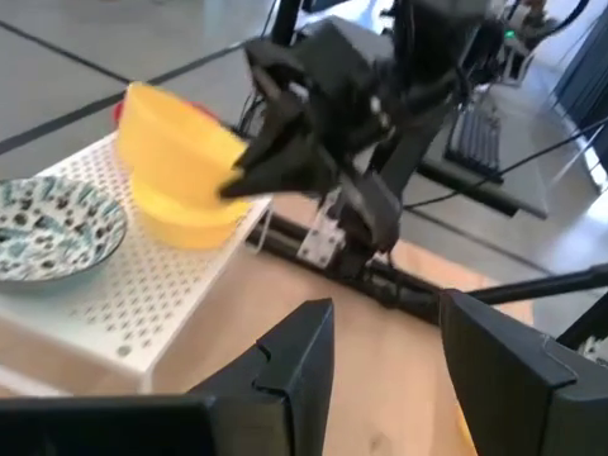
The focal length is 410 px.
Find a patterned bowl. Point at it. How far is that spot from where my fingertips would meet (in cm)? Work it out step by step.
Where the fingertips would meet: pixel (383, 304), depth ≈ 11.0 cm
Patterned bowl: pixel (31, 229), depth ≈ 34.9 cm
Forward = object depth - fingertip depth = 34.9 - 11.0 = 23.9 cm
Right of the fingertips ≈ -28.0 cm
Down from the fingertips ≈ -2.1 cm
Total distance = √(forward² + right² + down²) = √(23.9² + (-28.0)² + (-2.1)²) = 36.9 cm
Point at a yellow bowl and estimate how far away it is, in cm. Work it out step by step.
Position in the image: (188, 227)
Edge pixels: (138, 208), (234, 229)
Span in pixels = √((234 - 138)² + (229 - 208)²) = 98 px
True span ≈ 8.8 cm
Depth = focal length · true span / span in pixels = 410 · 8.8 / 98 = 36.8 cm
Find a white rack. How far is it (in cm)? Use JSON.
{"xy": [115, 316], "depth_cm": 33.6}
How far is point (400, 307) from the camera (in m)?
0.646
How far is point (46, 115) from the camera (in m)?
2.055
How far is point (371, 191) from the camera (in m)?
0.279
